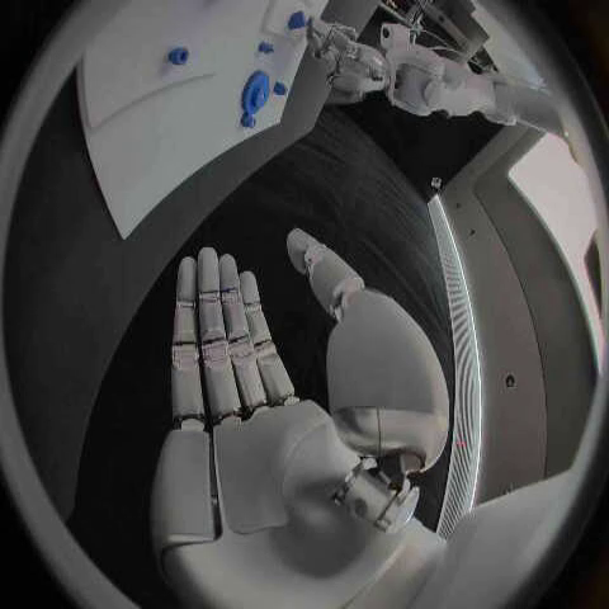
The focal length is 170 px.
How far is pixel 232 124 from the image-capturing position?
0.654ft

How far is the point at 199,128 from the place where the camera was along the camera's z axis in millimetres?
148

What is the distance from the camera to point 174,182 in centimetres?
16.2

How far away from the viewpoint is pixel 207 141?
17.5 cm

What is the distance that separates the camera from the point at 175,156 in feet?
0.461

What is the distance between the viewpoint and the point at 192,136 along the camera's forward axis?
0.475 feet

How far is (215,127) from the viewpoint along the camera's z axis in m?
0.170
